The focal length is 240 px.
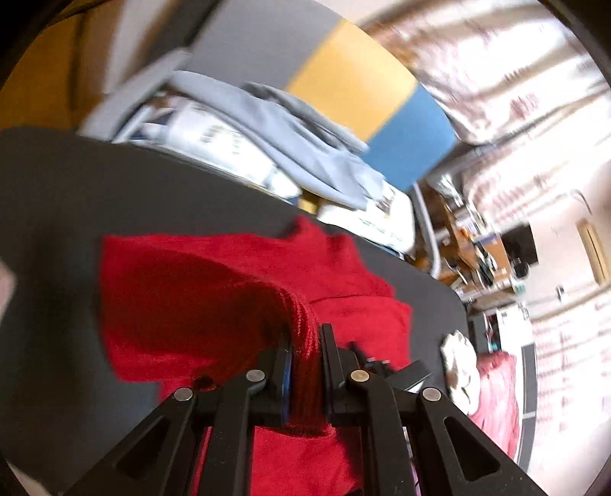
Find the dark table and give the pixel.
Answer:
(76, 214)

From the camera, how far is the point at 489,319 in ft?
7.460

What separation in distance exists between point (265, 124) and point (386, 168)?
1.953 ft

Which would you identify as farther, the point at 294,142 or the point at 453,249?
the point at 453,249

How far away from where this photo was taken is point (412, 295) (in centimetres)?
62.6

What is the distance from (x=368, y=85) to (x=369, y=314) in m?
0.749

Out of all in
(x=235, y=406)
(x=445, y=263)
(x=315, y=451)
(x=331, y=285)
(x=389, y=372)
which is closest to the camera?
(x=235, y=406)

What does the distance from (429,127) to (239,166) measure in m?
0.800

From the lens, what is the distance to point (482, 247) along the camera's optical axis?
1.648 metres

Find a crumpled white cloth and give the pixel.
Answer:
(460, 363)

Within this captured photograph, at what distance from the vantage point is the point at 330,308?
0.402 metres

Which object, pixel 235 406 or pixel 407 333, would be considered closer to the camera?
pixel 235 406

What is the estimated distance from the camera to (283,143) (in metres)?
0.593

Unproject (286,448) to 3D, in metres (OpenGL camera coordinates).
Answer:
(-0.025, -0.269, -0.271)

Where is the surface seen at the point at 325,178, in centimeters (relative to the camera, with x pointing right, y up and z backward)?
(6.6, 26.5, -67.8)

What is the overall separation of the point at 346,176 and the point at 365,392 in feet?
2.521

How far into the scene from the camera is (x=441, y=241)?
1.338 metres

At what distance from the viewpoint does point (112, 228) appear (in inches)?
9.44

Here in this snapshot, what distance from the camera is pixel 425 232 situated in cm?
94.7
